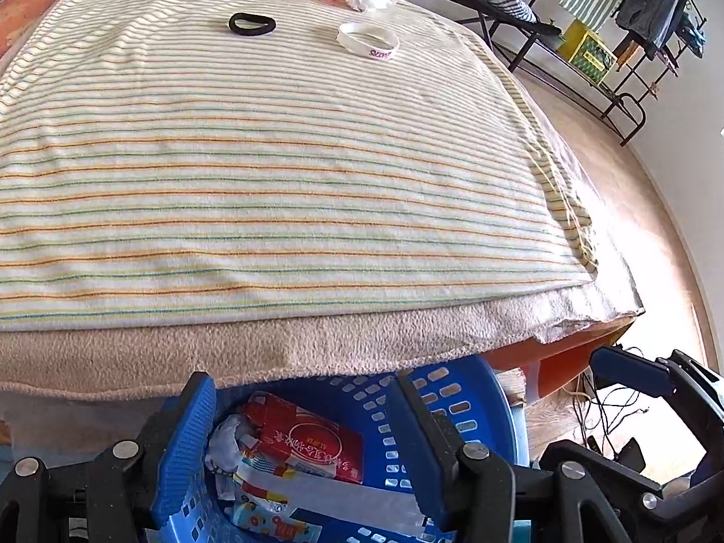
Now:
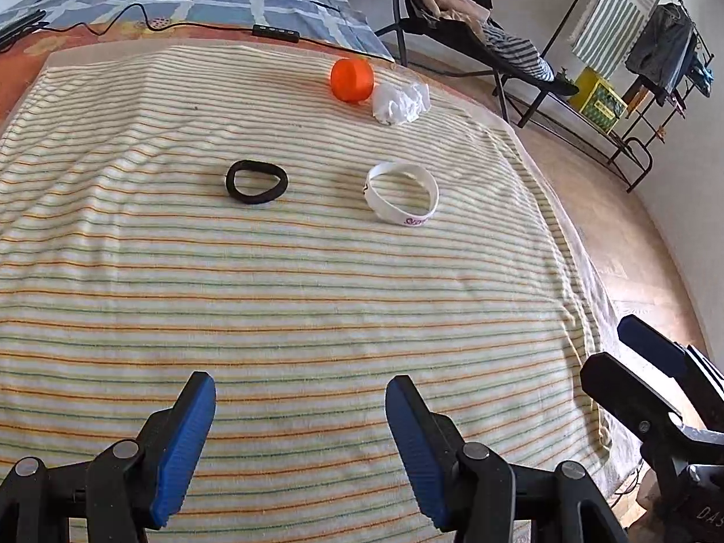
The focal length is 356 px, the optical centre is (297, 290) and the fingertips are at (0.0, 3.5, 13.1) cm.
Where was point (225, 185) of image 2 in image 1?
[228, 25]
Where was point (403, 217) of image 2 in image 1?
[368, 49]
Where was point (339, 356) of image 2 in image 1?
[315, 106]
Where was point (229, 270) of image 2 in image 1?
[230, 62]
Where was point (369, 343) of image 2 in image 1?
[341, 104]
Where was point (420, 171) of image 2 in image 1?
[385, 32]
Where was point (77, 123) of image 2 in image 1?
[108, 6]
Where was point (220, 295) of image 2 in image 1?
[223, 72]
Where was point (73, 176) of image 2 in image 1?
[109, 26]
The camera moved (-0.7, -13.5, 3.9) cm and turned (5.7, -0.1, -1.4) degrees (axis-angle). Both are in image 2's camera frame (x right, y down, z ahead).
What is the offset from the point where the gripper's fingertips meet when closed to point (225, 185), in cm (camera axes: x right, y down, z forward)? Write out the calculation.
Same point in image 1: (228, 25)
Lens distortion: too large to triangulate
Estimated depth: about 21.9 cm
Right of the camera: about -4.7 cm
Down from the camera: about -6.7 cm
From the fingertips = (right, down, depth) - fingertips = (-4.7, -6.7, 21.9) - (0.0, 3.5, 13.1) = (-4.7, -10.2, 8.8) cm
Between the fingers? no
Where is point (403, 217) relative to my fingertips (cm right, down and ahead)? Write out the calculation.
Same point in image 1: (368, 49)
Lens distortion: too large to triangulate
Estimated depth: about 24.0 cm
Right of the camera: about 7.5 cm
Down from the camera: about -5.1 cm
From the fingertips = (right, down, depth) - fingertips = (7.5, -5.1, 24.0) - (0.0, 3.5, 13.1) = (7.5, -8.6, 10.9) cm
Between the fingers? no
